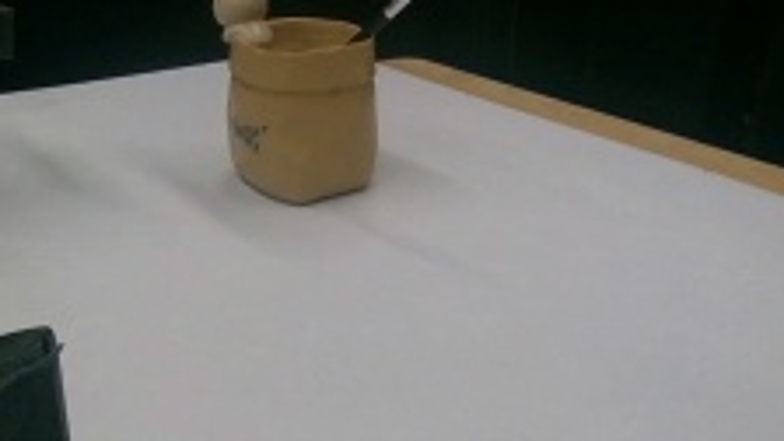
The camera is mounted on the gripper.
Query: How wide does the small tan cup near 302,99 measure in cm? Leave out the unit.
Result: 7.3
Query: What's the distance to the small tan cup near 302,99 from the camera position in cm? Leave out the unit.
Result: 36.2
